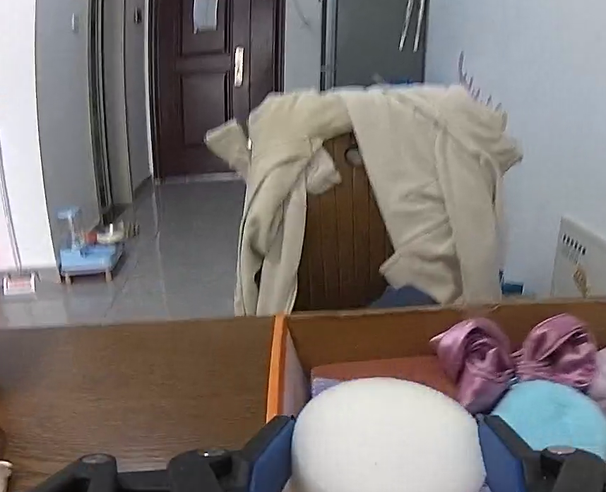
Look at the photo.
Measured point to point, point (x=203, y=367) and the orange box at (x=280, y=392) are 17.0 cm apart.
distance from the white sponge at (x=385, y=477) to point (x=604, y=311) is roughly 33.0 cm
The camera depth at point (x=604, y=311) is 36.2 cm.
The orange box at (x=280, y=392) sits 27.4 cm from the camera.
